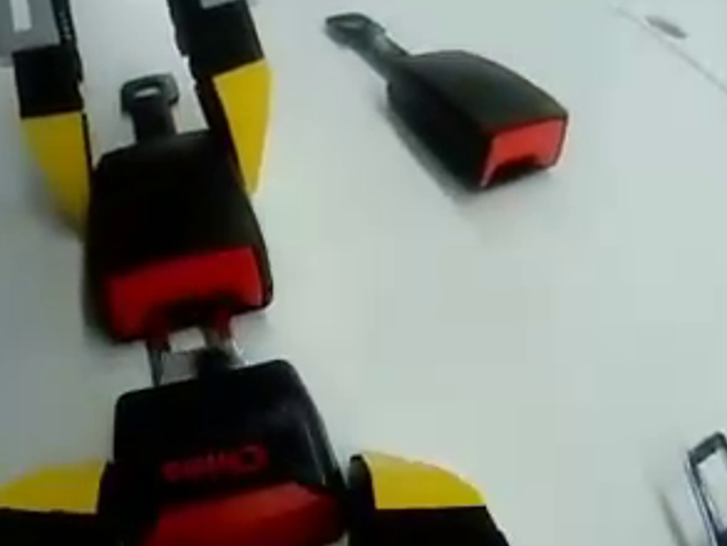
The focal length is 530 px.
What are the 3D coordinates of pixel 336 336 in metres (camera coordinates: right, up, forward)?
(-0.008, -0.019, 0.157)

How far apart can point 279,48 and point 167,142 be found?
126 millimetres

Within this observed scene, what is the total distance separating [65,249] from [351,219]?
0.104m

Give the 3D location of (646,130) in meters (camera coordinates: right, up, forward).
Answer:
(0.162, 0.071, 0.253)

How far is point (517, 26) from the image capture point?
1.039 ft

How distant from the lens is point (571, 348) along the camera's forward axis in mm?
163

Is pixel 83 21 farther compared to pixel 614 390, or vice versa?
pixel 83 21

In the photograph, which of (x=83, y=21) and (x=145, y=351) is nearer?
(x=145, y=351)

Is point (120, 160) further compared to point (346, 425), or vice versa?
point (120, 160)

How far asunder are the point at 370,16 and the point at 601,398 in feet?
0.844

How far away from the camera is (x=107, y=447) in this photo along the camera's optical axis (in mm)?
125

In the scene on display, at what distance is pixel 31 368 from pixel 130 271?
0.049m

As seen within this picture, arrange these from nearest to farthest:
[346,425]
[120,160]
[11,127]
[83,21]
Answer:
[346,425]
[120,160]
[11,127]
[83,21]

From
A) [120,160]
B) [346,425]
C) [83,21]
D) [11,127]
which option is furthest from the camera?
[83,21]

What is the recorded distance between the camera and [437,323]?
6.45 inches

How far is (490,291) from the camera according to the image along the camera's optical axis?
17.4cm

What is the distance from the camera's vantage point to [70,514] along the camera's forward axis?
7.4 cm

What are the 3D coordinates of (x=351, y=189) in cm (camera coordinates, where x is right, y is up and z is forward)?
(-0.4, 3.1, 19.8)

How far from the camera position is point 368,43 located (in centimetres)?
26.9

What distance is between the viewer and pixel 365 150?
214 mm

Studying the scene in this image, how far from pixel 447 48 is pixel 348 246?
16.7cm

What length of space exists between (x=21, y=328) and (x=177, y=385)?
67mm

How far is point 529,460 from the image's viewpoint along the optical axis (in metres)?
0.138
